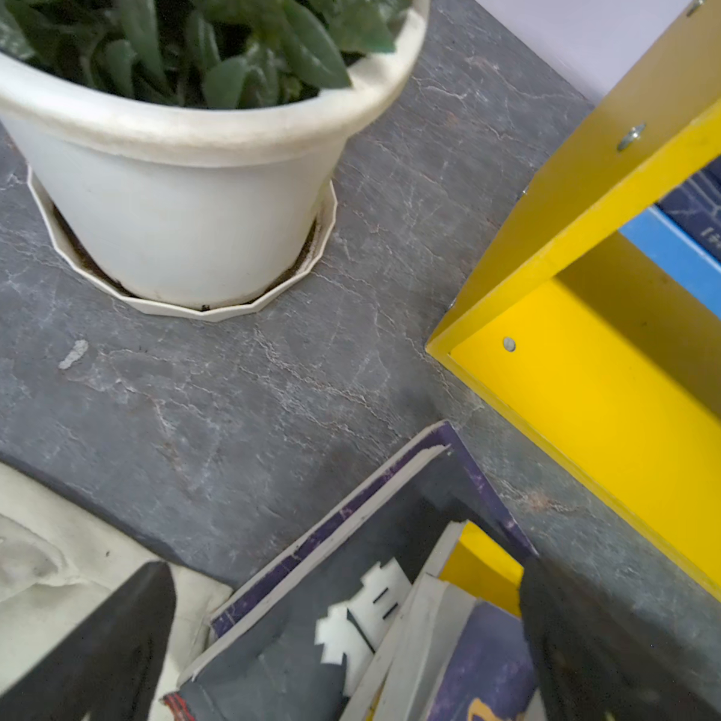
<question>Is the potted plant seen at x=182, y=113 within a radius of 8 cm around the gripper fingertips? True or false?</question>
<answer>False.</answer>
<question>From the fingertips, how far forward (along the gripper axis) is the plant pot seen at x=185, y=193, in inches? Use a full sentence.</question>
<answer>In the pointing direction, the distance still to close between the jaws and the plant pot seen at x=185, y=193 is 3.1 in.</answer>
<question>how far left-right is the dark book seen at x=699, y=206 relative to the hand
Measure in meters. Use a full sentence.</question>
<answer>Lining my fingers up with the dark book seen at x=699, y=206 takes a sideways move of 0.113 m right.</answer>
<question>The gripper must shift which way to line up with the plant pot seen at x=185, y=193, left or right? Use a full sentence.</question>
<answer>From the hand's current position, the plant pot seen at x=185, y=193 is to the left.</answer>
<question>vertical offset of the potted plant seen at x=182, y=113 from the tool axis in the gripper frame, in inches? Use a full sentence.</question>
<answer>The up/down offset of the potted plant seen at x=182, y=113 from the tool axis, in the gripper's frame, is 3.7 in up.</answer>
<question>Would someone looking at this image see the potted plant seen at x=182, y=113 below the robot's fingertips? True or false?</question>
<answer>False.</answer>
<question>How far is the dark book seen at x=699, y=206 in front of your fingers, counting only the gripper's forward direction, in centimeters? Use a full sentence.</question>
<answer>For the fingertips to be even with the dark book seen at x=699, y=206, the arm must advance 6.8 cm.</answer>
